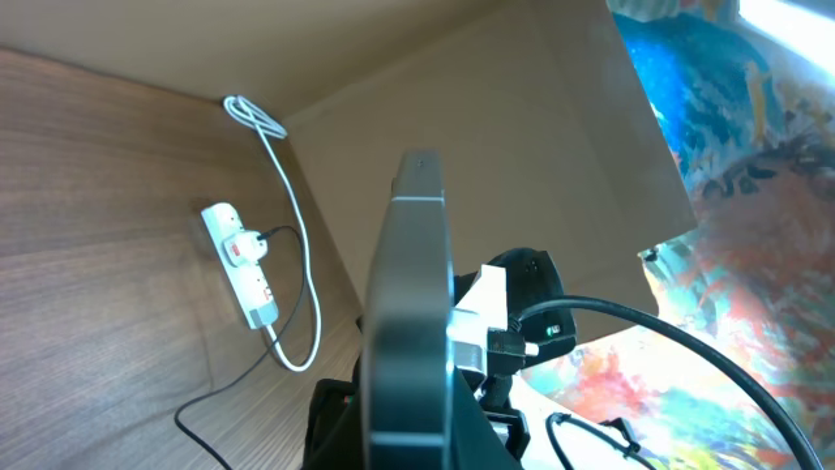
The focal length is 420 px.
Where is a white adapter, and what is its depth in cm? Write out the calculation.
Location: (239, 247)
Edge pixels: (222, 202), (272, 321)
Span in the image = √((272 − 222)² + (321 − 202)²) = 129 px
Actual span ≈ 20.4 cm
Distance = focal length × actual span / span in the image = 420 × 20.4 / 129 = 66.4 cm
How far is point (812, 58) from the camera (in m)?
1.836
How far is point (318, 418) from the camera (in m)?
0.186
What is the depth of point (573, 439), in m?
0.340
